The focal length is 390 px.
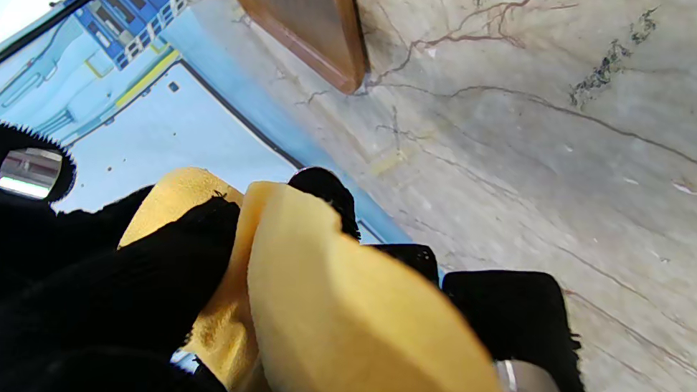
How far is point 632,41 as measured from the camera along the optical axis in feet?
0.429

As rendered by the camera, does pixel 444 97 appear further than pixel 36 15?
No

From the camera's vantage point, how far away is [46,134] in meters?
0.768

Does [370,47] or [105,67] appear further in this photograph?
[105,67]

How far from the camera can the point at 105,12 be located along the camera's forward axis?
863 millimetres

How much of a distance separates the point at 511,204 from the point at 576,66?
10.9 cm

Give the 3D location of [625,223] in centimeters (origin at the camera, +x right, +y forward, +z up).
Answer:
(11.8, 18.0, -1.2)

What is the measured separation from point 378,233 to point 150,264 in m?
0.438

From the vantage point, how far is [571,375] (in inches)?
2.72

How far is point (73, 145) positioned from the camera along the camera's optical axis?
0.723 meters

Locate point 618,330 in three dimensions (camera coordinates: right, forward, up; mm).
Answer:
(153, 235, -77)

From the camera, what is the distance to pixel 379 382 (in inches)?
2.49

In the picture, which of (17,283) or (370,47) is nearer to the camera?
(17,283)

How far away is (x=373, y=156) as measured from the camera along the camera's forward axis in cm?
41.3

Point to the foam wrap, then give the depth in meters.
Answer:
[355, 331], 0.068 meters

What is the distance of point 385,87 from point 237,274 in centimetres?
23.4

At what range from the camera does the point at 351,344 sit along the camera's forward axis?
67 millimetres

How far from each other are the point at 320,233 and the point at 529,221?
0.197 m
